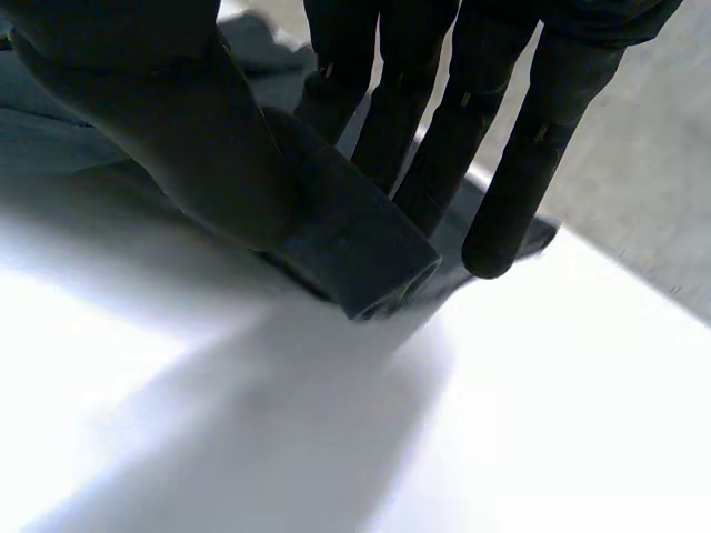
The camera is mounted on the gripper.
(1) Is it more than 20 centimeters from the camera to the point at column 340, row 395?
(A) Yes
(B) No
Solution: (A)
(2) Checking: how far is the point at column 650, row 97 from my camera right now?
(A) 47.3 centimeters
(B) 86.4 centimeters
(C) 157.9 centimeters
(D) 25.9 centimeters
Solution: (A)
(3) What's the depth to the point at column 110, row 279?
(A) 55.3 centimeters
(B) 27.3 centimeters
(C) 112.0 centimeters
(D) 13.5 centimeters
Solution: (B)
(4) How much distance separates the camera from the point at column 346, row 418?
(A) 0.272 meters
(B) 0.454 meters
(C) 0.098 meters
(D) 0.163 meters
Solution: (A)
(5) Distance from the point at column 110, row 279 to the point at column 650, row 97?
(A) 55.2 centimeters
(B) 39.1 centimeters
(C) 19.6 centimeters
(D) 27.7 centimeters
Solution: (A)
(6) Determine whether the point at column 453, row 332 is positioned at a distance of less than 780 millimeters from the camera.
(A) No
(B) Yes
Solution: (B)
